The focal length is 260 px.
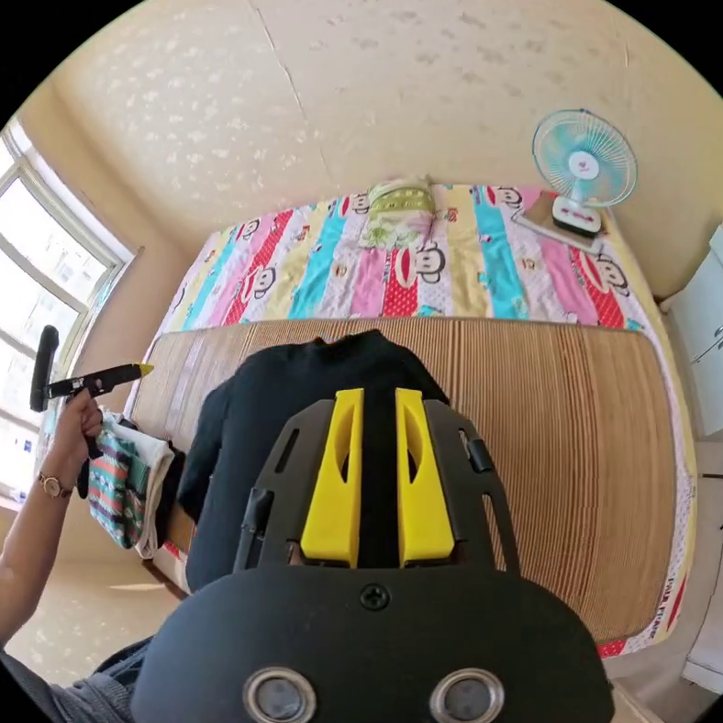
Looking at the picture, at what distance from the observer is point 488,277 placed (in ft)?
2.347

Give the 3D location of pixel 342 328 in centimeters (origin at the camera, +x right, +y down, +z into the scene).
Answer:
(-5.8, -10.3, 78.6)

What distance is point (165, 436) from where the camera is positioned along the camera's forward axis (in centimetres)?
83.9

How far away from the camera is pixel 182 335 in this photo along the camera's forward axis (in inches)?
42.16

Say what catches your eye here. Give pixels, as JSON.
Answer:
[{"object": "fan", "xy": [583, 165]}, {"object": "window", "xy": [7, 316]}]

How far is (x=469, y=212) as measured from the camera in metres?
0.874

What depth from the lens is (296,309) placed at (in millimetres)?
887

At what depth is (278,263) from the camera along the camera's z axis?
105.2 centimetres

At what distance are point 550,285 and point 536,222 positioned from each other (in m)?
0.344

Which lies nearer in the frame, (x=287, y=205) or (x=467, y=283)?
(x=467, y=283)

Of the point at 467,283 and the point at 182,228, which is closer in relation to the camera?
the point at 467,283

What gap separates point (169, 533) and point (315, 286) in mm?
1046

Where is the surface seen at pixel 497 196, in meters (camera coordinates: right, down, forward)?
(0.553, -0.718, 0.889)

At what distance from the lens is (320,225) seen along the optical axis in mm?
1098

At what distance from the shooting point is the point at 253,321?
3.056 ft

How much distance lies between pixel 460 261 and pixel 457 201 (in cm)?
37.8

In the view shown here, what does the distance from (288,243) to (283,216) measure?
0.297 metres

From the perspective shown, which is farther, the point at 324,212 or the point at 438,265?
the point at 324,212
